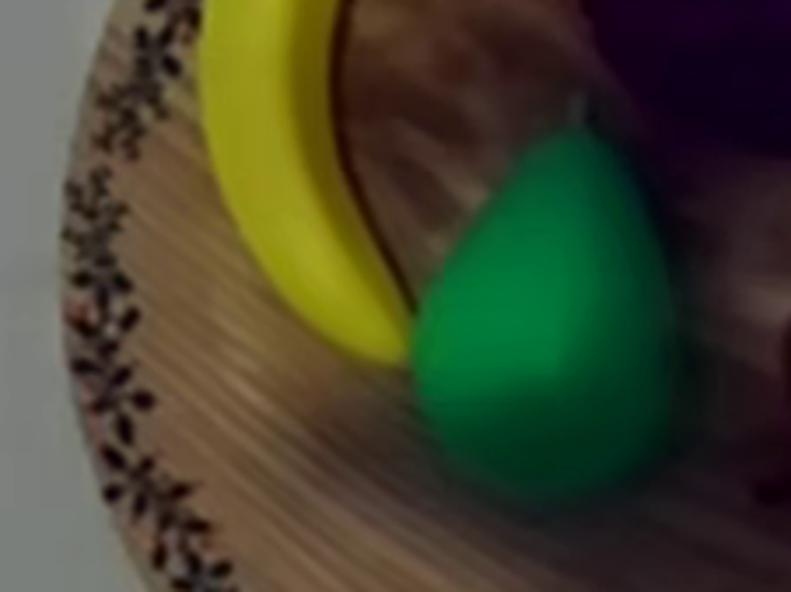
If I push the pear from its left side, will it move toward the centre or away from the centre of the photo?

Away from the centre

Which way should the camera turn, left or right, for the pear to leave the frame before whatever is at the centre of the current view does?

Left

